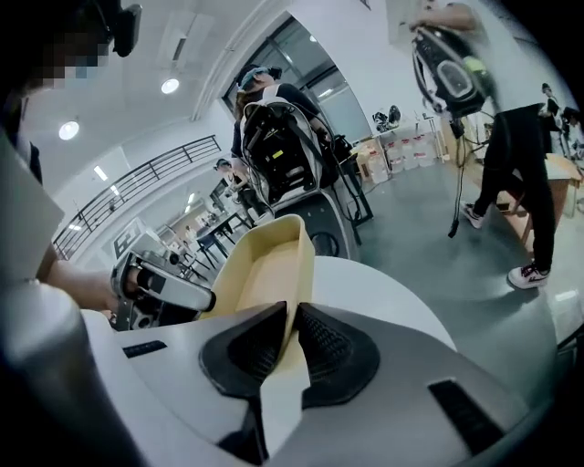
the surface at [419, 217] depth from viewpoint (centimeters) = 105
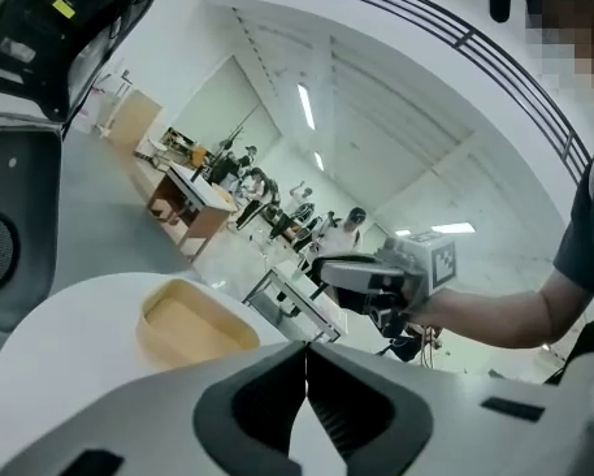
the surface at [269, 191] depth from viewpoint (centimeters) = 347
